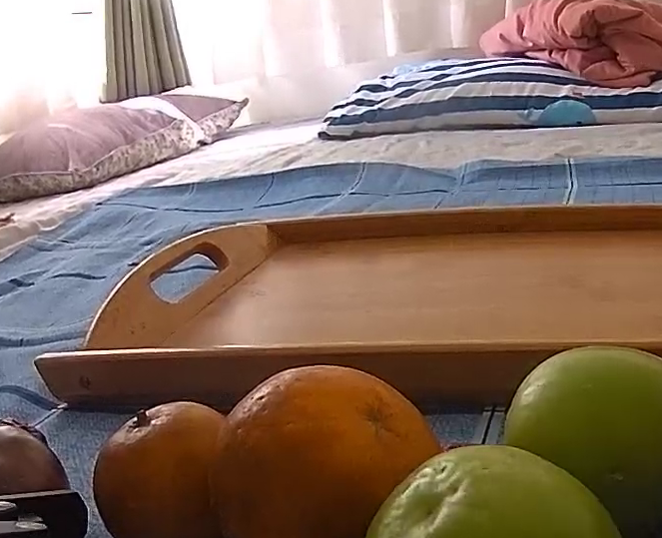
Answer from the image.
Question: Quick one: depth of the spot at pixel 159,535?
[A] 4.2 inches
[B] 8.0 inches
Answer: [B]

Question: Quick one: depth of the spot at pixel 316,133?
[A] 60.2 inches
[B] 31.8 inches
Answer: [A]

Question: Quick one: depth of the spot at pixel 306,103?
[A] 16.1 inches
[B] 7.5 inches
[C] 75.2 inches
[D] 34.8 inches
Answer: [C]

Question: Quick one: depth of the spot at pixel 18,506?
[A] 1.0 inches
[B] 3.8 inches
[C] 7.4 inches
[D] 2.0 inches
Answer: [C]

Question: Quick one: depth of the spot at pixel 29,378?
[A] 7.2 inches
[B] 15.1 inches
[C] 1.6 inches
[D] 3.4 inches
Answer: [B]

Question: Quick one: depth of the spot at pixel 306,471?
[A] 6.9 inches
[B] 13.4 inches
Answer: [A]

